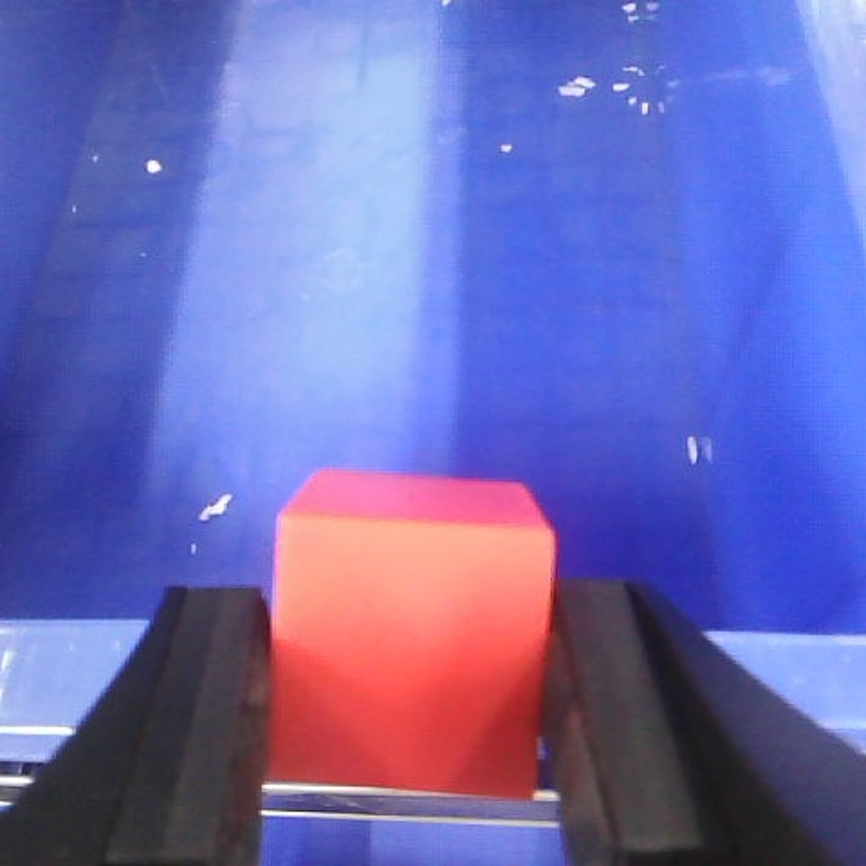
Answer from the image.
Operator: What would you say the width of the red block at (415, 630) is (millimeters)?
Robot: I'd put it at 31 millimeters.
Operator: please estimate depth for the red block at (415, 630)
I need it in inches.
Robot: That's 4.0 inches.
